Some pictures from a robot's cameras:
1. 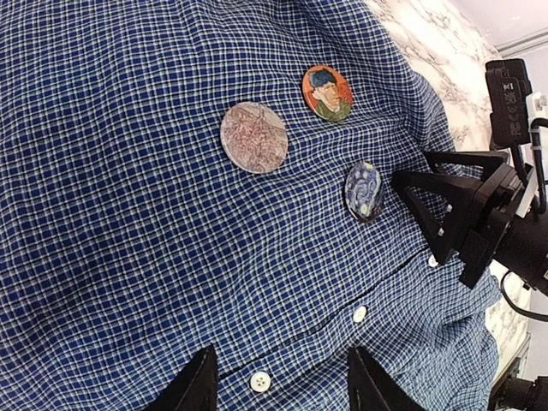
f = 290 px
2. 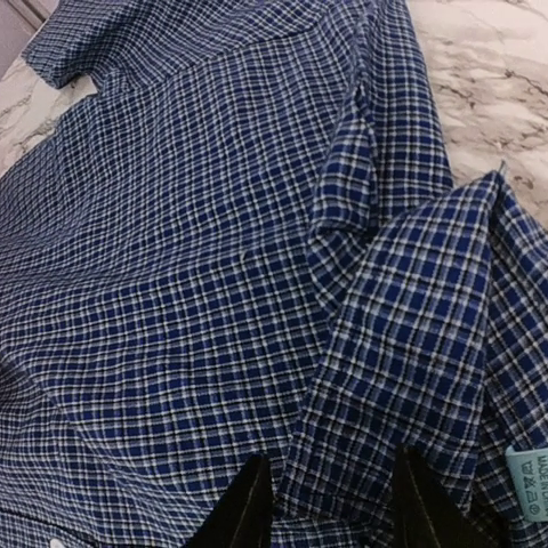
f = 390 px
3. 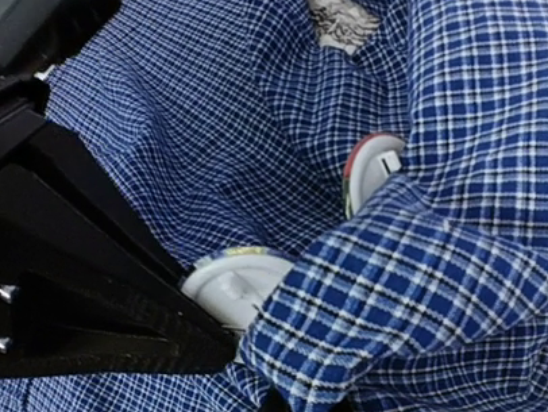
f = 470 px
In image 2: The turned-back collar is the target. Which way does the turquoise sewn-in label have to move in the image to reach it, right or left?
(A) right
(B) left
B

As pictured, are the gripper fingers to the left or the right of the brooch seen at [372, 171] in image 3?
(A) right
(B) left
B

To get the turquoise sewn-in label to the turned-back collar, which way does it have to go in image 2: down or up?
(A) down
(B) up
B

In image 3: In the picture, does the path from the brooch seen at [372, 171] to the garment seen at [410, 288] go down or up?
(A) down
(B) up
A

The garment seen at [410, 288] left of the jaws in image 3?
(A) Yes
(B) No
B

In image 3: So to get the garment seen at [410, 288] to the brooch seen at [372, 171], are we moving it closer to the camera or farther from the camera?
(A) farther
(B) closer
A

